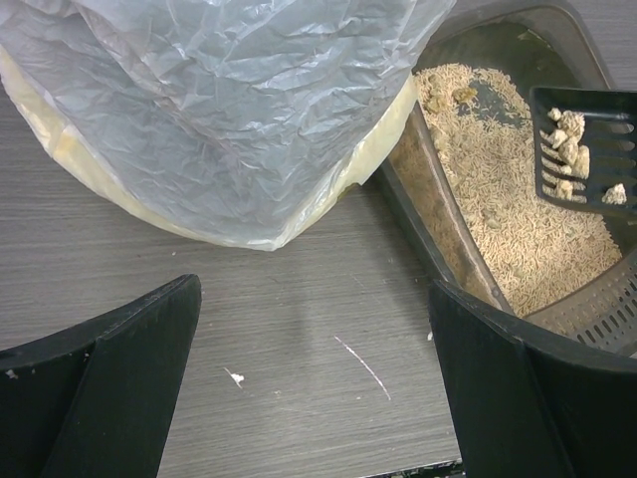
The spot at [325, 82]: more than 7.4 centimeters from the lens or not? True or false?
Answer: true
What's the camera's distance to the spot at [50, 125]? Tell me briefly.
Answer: 27.4 centimeters.
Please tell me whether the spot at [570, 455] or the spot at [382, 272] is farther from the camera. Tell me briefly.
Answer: The spot at [382, 272], I'd say.
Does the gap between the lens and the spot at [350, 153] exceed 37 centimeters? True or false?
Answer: false
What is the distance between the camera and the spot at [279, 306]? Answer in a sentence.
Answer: I'd say 36.3 centimeters.
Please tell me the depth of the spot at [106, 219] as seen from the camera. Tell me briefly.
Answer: Approximately 35.2 centimeters.
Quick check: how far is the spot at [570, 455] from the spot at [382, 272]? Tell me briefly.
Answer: About 32.1 centimeters, straight-line.
